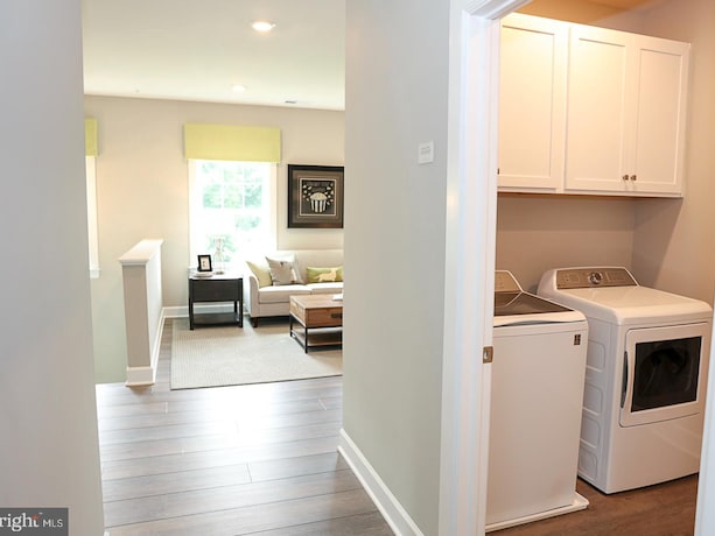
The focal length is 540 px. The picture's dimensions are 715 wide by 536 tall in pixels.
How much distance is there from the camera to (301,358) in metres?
4.94

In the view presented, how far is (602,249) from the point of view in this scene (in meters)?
3.24

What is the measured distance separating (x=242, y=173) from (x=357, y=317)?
15.4ft

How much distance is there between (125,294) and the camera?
13.3 ft

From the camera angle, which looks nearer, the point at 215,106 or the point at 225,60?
the point at 225,60

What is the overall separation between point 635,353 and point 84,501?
2310mm

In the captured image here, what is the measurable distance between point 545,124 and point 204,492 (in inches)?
93.4

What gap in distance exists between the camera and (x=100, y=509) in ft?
6.70

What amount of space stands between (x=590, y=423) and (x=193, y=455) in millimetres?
2097

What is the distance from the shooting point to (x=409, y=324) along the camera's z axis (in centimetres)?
218

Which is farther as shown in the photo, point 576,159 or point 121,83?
point 121,83

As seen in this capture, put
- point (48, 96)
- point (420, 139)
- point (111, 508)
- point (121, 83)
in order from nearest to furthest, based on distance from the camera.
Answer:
point (48, 96) < point (420, 139) < point (111, 508) < point (121, 83)

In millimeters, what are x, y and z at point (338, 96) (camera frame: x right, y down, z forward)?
(-215, -1980, 6257)

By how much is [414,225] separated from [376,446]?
112cm

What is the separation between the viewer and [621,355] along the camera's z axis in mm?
2493

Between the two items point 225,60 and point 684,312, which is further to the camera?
point 225,60

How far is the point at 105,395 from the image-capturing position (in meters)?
3.92

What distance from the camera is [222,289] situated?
6.23 meters

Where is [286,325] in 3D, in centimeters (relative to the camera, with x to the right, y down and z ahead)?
(-83, 67, 632)

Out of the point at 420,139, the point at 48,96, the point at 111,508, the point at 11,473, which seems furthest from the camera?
the point at 111,508

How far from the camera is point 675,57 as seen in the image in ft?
9.27

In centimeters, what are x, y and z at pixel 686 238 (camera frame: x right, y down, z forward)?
(180, -16, 299)

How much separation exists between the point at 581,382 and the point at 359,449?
3.72 ft
